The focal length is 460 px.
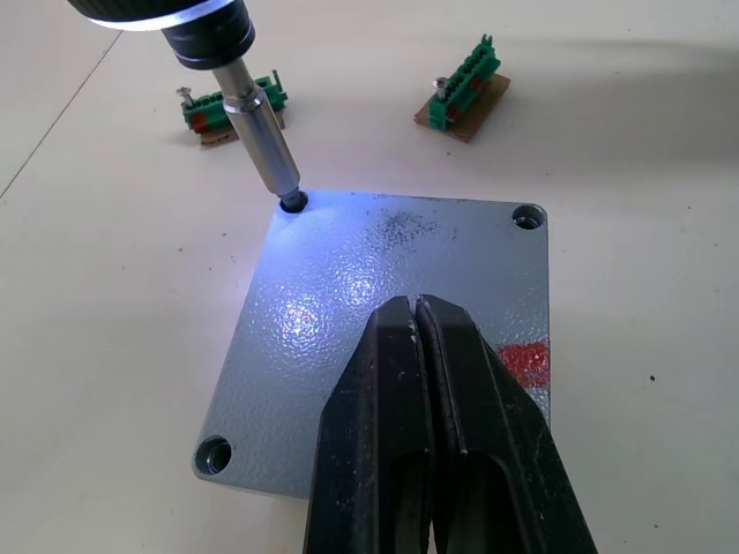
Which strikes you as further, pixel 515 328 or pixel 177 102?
pixel 177 102

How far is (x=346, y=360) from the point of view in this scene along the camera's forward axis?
0.333 feet

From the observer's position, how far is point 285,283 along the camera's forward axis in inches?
4.53

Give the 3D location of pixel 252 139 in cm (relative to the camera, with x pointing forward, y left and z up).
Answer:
(10.8, 2.9, 3.2)

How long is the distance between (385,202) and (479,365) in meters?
0.066

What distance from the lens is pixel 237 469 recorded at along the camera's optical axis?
94mm

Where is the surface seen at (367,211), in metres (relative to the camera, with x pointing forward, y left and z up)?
(0.125, 0.001, 0.017)

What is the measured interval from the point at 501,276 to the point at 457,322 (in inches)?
1.20

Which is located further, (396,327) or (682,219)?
(682,219)

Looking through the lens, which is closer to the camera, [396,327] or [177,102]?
[396,327]

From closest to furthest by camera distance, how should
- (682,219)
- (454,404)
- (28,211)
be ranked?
(454,404), (682,219), (28,211)

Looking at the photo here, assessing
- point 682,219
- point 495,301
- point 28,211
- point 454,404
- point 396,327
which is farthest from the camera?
point 28,211

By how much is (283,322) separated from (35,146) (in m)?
0.228

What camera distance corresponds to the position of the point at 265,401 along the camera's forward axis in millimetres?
100

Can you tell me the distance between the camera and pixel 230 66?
0.291ft

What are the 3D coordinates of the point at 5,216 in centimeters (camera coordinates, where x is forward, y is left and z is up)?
(22.2, 18.2, 2.9)

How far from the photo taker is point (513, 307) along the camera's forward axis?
105 millimetres

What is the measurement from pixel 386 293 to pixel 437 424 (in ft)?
0.160

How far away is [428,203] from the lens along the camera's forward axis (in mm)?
125

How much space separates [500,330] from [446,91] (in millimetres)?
132

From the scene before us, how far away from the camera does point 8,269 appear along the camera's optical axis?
0.205 m

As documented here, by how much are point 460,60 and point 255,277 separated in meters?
0.176

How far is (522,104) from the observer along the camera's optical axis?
0.698ft
